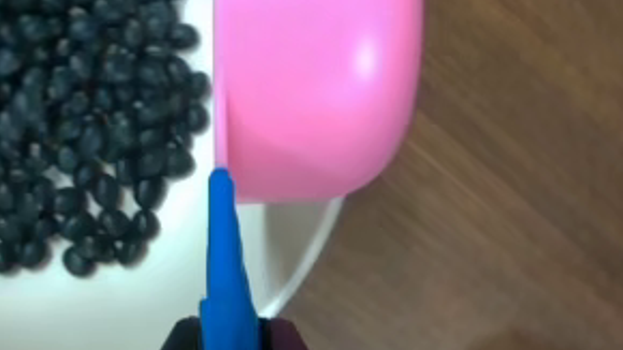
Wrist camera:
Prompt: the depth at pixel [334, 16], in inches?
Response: About 4.3 in.

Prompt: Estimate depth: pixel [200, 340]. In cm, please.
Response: About 8.5 cm.

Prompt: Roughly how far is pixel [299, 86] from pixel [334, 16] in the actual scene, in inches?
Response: About 0.5 in.

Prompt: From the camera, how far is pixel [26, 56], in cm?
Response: About 20.3 cm.

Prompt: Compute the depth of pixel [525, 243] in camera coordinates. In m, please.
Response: About 0.325 m.

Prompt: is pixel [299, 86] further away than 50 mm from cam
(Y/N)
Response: Y.

